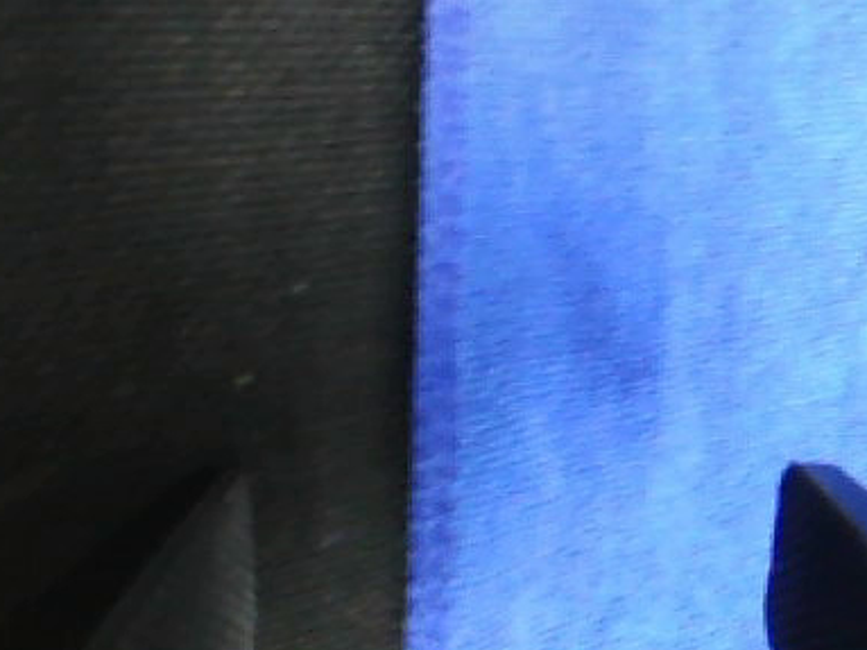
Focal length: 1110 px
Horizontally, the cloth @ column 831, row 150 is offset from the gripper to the right.
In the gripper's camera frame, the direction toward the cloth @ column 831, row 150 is up.
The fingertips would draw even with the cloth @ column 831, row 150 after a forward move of 5.2cm.
